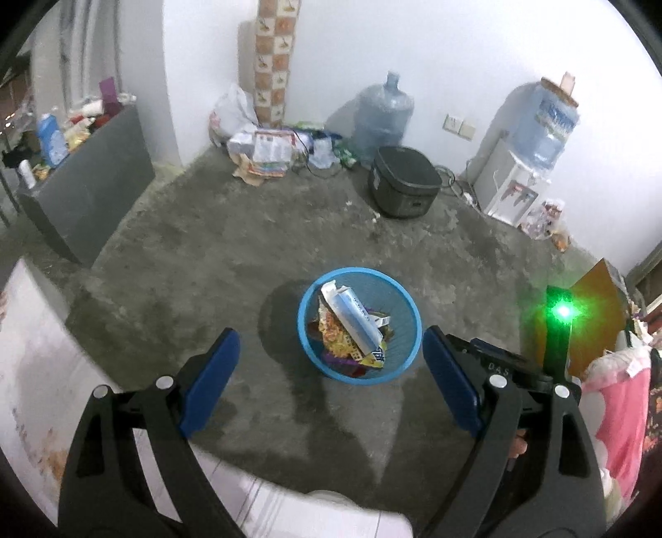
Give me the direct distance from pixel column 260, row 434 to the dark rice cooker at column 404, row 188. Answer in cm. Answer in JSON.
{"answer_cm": 86.8}
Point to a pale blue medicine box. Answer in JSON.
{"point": [352, 317]}
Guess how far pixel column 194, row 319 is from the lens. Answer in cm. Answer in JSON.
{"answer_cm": 63.5}
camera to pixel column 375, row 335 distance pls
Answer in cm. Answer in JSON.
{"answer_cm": 47.4}
